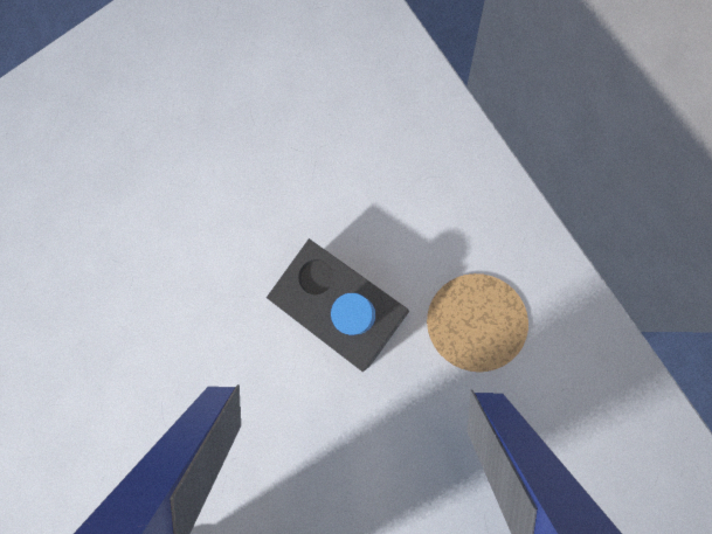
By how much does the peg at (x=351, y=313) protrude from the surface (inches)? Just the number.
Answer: 1.0
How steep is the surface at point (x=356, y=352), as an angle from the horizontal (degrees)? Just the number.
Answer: 0
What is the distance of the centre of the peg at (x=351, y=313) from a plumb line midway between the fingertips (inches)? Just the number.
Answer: 1.8
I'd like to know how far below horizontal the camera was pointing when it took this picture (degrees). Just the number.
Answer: 78
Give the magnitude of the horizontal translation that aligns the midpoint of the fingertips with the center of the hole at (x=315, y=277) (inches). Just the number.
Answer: 3.6
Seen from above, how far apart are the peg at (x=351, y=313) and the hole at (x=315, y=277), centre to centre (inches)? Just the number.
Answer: 1.8
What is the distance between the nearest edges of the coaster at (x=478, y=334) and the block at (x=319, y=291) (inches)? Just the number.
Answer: 0.6
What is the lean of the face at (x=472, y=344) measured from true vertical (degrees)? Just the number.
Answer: 90
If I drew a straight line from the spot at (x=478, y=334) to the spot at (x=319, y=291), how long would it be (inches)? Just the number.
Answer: 5.7
